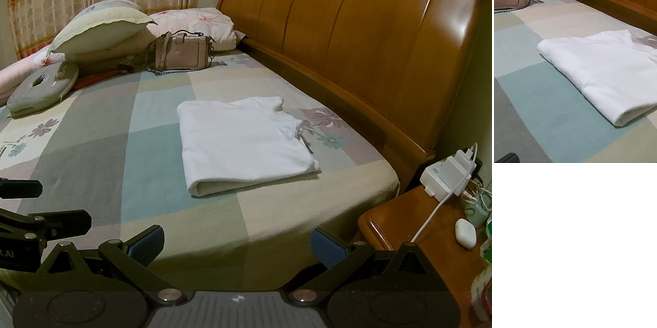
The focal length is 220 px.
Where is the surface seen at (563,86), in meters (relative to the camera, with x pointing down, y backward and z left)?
(0.009, -0.393, 0.021)

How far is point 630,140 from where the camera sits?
1.010 feet

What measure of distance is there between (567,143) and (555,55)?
0.199 m

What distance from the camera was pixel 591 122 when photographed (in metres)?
0.328

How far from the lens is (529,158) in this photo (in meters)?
0.274

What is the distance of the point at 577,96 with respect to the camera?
1.224 ft

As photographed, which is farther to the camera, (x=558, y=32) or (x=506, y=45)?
(x=558, y=32)

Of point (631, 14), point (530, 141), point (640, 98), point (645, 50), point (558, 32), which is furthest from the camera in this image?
point (631, 14)

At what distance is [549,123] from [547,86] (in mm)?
87

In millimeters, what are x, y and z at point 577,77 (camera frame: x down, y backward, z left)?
(-7, -384, -3)

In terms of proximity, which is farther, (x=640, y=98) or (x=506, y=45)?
(x=506, y=45)

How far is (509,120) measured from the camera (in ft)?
1.056

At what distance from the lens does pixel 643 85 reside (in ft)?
1.242

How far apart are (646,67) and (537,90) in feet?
0.709

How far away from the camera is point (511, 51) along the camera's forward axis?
489 millimetres

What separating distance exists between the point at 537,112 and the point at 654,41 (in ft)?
1.401

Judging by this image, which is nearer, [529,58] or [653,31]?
[529,58]

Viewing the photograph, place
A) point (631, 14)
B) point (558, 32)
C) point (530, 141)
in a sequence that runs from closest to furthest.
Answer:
point (530, 141) < point (558, 32) < point (631, 14)

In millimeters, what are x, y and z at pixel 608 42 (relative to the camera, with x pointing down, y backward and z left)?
(-89, -481, -74)

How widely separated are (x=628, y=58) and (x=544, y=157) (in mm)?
265

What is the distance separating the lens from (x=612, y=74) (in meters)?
0.390

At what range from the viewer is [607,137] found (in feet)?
1.015

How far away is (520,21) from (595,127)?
1.508 feet
